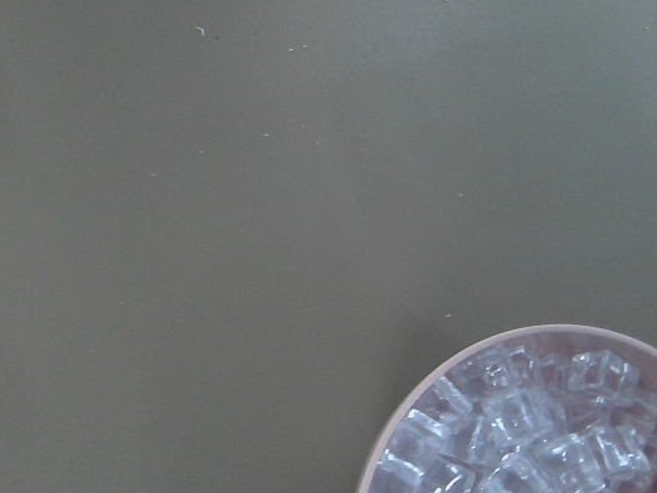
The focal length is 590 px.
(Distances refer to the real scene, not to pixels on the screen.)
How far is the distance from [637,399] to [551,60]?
0.789ft

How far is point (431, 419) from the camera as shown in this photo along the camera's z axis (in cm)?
26.5

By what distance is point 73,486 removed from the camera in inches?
11.99

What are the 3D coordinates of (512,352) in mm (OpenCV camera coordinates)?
(86, 50, 278)

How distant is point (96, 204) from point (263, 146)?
10.6 cm

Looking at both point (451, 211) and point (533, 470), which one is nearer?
point (533, 470)

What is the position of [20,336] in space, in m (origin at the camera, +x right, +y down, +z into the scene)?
(-0.169, 0.050, 0.317)

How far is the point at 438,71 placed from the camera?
399mm

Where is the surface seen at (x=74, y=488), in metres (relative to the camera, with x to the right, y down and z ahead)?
(-0.133, 0.127, 0.304)

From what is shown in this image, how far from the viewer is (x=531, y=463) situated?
11.00 inches

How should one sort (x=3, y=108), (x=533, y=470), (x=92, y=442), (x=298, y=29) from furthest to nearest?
(x=298, y=29)
(x=3, y=108)
(x=92, y=442)
(x=533, y=470)

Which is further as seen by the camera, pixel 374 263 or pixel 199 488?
pixel 374 263

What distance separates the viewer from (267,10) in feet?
1.28

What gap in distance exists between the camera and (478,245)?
37.4 centimetres

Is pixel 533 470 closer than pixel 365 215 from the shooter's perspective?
Yes

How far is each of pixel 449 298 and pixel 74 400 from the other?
22.3 centimetres

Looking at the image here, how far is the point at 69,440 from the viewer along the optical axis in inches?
12.18

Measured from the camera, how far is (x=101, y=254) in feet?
1.10

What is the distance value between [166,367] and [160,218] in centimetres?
8.7

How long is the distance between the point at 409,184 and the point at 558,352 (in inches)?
5.58

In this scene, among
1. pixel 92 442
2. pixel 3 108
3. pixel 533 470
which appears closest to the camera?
pixel 533 470

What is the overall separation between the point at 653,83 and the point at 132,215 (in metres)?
0.37

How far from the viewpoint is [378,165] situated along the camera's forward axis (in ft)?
1.23
